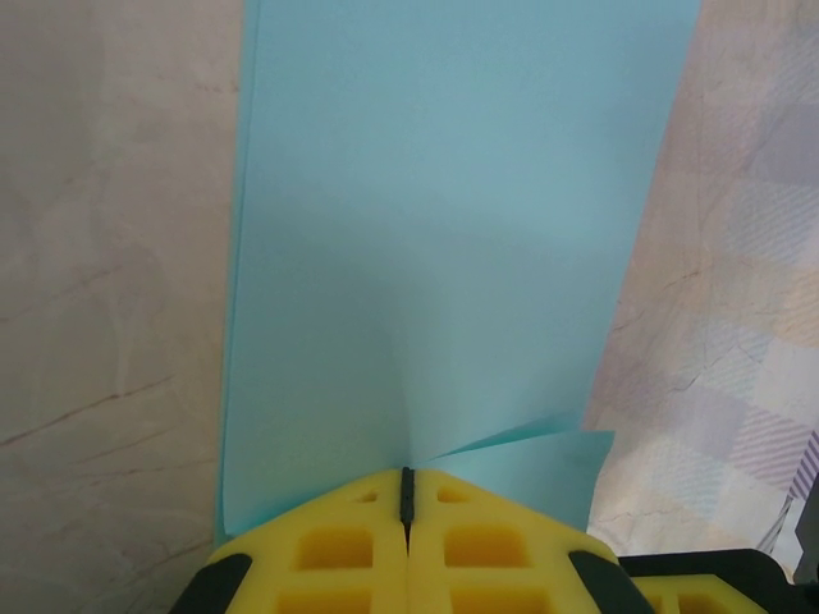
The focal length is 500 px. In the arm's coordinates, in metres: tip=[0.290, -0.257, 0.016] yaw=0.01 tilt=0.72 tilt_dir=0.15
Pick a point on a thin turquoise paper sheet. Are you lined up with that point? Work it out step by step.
Thin turquoise paper sheet: at (444, 156)
Where the gripper would land if lowered vertically: (399, 493)
Offset right in the image ≈ 0.009 m
Offset up in the image ≈ 0.060 m
Image right, in the arm's axes = (cos(yaw), sin(yaw)) = (cos(0.01), sin(0.01)) = (1.000, 0.010)
Image up, in the arm's axes = (-sin(yaw), cos(yaw)) = (-0.010, 1.000)
Move = offset right * image right + offset up * image up = 0.009 * (1.000, 0.010) + 0.060 * (-0.010, 1.000) = (0.008, 0.060) m
Target = tip + move = (0.290, -0.257) + (0.008, 0.060) = (0.298, -0.197) m
Length of the move = sqrt(0.008^2 + 0.060^2) = 0.061 m
Lined up (within 0.02 m)? 0.061 >= 0.02, so no
